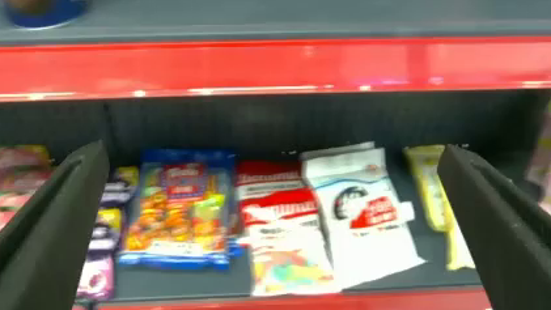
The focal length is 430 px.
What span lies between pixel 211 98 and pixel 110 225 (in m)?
0.26

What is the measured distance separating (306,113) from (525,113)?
1.323 ft

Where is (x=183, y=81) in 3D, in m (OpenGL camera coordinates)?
(-0.071, 0.056, -0.329)

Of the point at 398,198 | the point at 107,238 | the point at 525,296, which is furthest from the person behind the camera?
the point at 398,198

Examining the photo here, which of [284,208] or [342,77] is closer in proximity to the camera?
[342,77]

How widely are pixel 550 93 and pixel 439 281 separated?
40.9cm

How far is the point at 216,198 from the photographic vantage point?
2.285ft

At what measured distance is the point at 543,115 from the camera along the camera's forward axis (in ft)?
2.72

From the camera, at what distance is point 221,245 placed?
2.083ft

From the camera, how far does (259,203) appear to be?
2.246 ft

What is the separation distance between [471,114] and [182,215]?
0.55 metres

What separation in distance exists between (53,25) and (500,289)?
0.34 m

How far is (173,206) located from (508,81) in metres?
0.49

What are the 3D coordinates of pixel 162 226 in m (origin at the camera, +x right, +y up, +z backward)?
(-0.175, -0.112, -0.646)

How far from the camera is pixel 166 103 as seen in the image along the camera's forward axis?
715 mm

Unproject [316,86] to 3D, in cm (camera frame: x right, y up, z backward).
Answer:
(3.0, 5.2, -34.1)

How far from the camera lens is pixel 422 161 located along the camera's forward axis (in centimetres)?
81.1

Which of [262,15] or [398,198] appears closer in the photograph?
[262,15]

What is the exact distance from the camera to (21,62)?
31.1cm

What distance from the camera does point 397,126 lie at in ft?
2.65

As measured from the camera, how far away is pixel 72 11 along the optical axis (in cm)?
33.1

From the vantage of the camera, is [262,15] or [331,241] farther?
[331,241]

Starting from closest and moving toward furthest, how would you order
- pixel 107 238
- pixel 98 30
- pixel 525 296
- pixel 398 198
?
pixel 525 296, pixel 98 30, pixel 107 238, pixel 398 198
